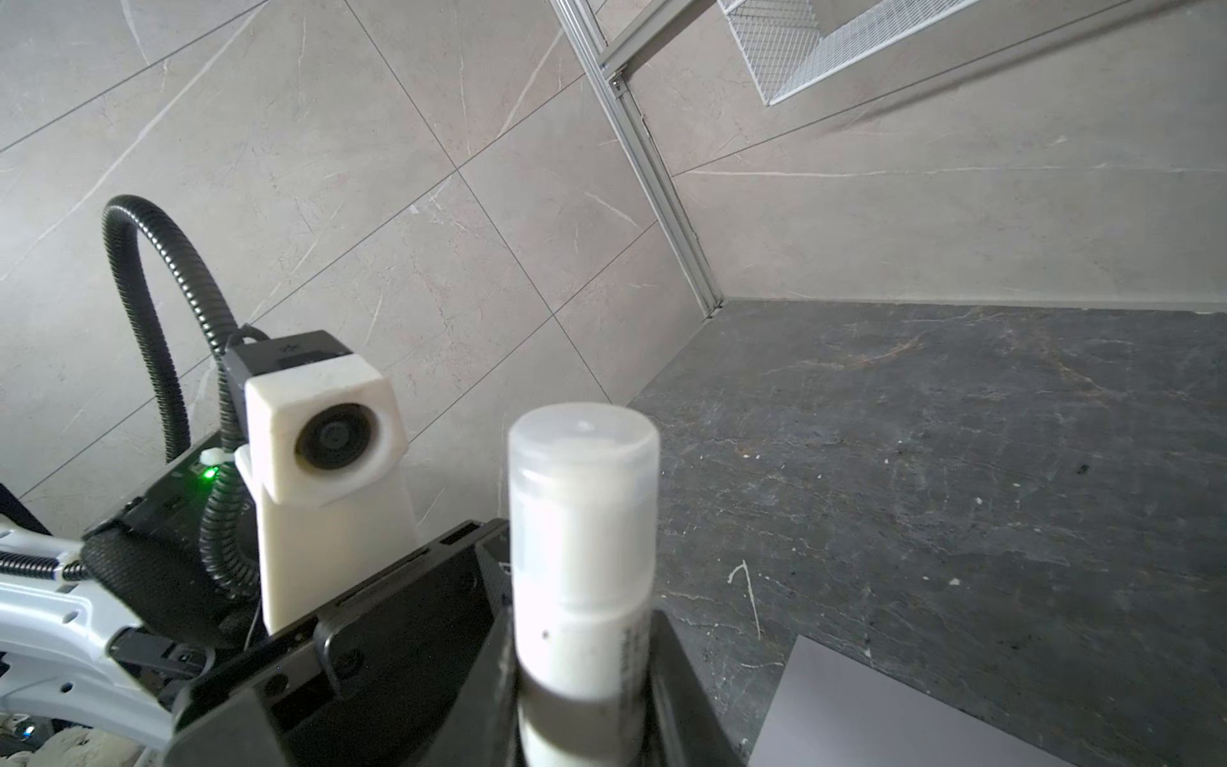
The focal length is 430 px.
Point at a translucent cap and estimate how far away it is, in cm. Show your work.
Pixel: (607, 440)
Endpoints: (510, 505), (655, 505)
Size in pixels = 655 - 510 = 145 px
Actual size ≈ 2.2 cm
Depth = focal length · actual size / size in pixels = 430 · 2.2 / 145 = 6.5 cm
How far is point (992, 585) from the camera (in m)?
0.292
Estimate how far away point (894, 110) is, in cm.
44.3
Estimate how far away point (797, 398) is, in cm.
52.0
